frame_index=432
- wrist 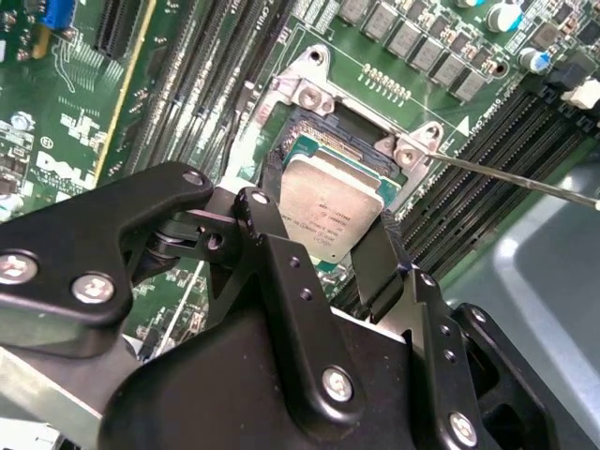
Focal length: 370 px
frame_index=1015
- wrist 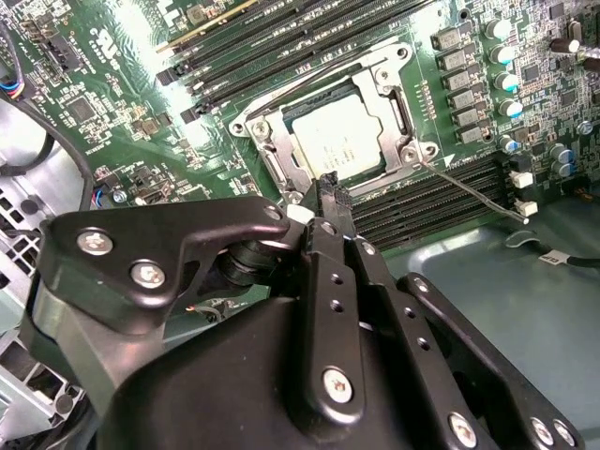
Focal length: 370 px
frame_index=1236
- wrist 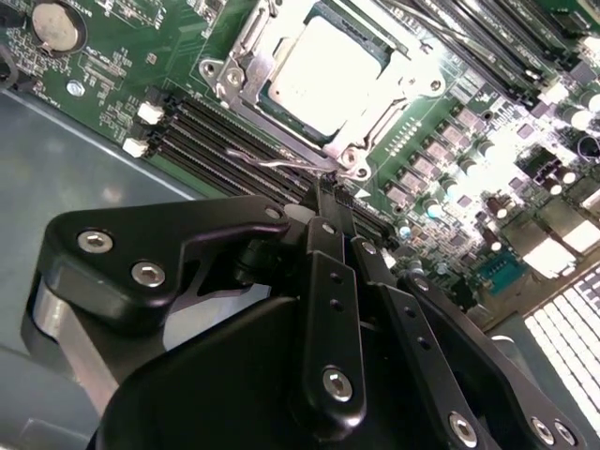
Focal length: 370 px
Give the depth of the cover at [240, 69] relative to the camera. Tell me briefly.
Roughly 17 centimetres from the viewpoint.
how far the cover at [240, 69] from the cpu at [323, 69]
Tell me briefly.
Around 4 centimetres.
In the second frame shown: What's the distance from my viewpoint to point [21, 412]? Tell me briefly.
About 21 centimetres from the camera.
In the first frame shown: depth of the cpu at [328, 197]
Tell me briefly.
That's 14 centimetres.
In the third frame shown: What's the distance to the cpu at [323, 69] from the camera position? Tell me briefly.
I'd say 17 centimetres.
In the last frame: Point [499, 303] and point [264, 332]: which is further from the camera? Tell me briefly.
Probably point [499, 303].
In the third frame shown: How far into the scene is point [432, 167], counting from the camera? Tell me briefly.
That's 19 centimetres.
